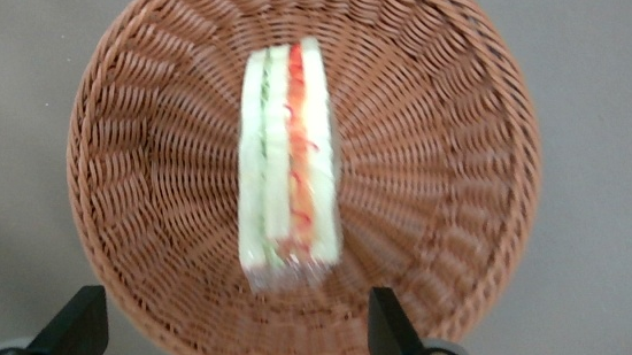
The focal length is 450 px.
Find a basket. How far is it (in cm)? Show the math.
Pixel: (438, 126)
Endpoints: (95, 269), (508, 52)
Apparent size = √((508 - 95)² + (269 - 52)²) = 467 px
Physical size ≈ 29.0 cm
Distance = focal length · physical size / apparent size = 450 · 29.0 / 467 = 27.9 cm
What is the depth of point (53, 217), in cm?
35.1
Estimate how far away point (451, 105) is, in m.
0.297
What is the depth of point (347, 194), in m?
0.314
